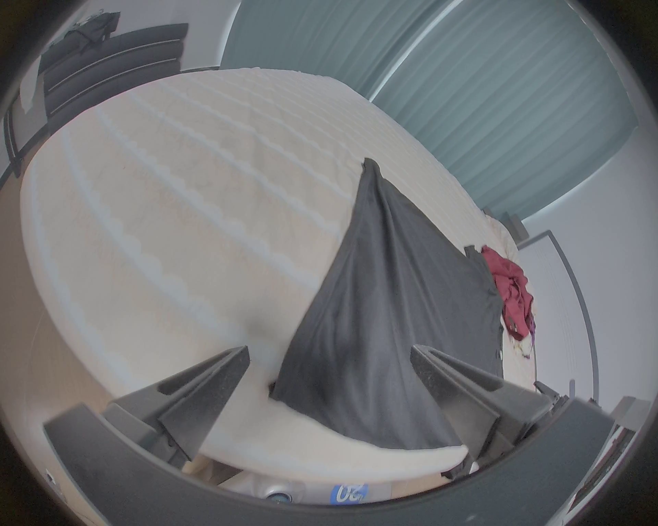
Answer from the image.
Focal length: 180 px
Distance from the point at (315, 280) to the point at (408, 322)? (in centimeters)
About 13.3 centimeters

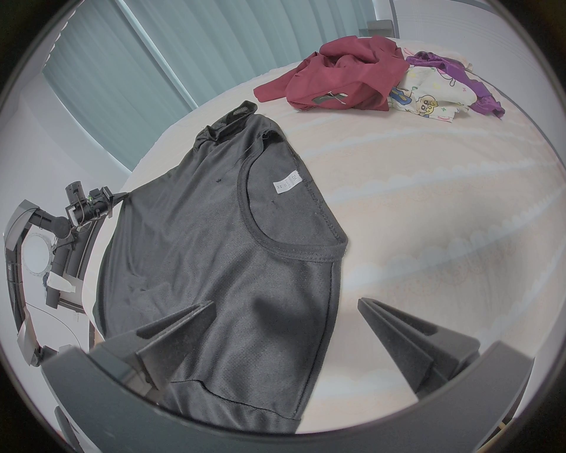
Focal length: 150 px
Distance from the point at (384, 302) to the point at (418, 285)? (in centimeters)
About 2.9 centimeters

